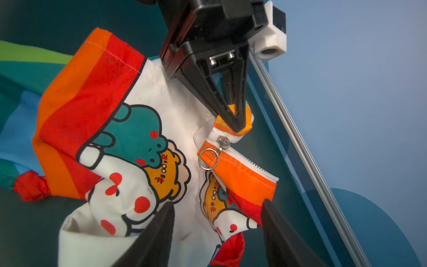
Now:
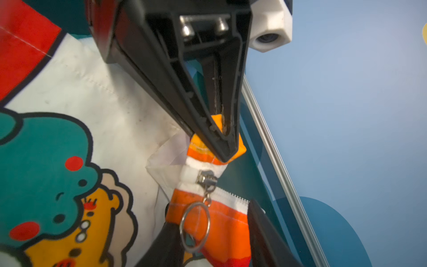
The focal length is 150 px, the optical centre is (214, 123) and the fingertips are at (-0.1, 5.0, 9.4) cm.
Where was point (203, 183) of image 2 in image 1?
[219, 141]
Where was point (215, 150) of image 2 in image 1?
[230, 124]
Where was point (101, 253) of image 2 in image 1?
[174, 180]
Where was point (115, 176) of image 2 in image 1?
[175, 145]
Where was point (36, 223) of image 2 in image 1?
[143, 160]
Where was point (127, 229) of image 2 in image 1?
[185, 173]
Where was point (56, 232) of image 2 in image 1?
[152, 165]
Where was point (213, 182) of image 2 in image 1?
[227, 144]
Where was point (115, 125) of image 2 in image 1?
[172, 113]
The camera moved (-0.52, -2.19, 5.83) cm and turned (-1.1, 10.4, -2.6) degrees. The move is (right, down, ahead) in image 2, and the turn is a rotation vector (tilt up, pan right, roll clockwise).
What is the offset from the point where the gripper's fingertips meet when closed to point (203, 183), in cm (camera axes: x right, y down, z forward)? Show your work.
Same point in image 1: (219, 141)
Lens distortion: small
Without the rotation = (219, 141) rotated by (1.1, -10.4, 2.6) degrees = (191, 138)
Shift in y = 138 - 183 = -45 px
Pixels from centre = 138 - 123 = 15 px
Depth = (focal length · move down - pixels from centre · move ahead) / shift = (150 · (-2.19) - 15 · 5.83) / (-45) = (-328.5 - 87.45) / (-45) = -415.95 / (-45) = 9.2 cm
Right of the camera ≈ -0.7 cm
Down from the camera ≈ 3.5 cm
Offset = (right, down, depth) - fingertips = (-0.7, 3.5, 9.2) - (-0.1, 5.0, 9.4) = (-0.6, -1.5, -0.2) cm
Between the fingers? maybe
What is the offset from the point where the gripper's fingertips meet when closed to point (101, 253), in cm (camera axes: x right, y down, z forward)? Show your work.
Same point in image 1: (174, 180)
Lens distortion: small
Without the rotation = (174, 180) rotated by (1.1, -10.4, 2.6) degrees = (141, 178)
Shift in y = 178 - 253 = -75 px
Pixels from centre = 178 - 123 = 55 px
Depth = (focal length · move down - pixels from centre · move ahead) / shift = (150 · (-2.19) - 55 · 5.83) / (-75) = (-328.5 - 320.65) / (-75) = -649.15 / (-75) = 8.7 cm
Right of the camera ≈ -6.6 cm
Down from the camera ≈ 7.0 cm
Offset = (right, down, depth) - fingertips = (-6.6, 7.0, 8.7) - (-0.1, 5.0, 9.4) = (-6.5, 2.0, -0.7) cm
Between the fingers? no
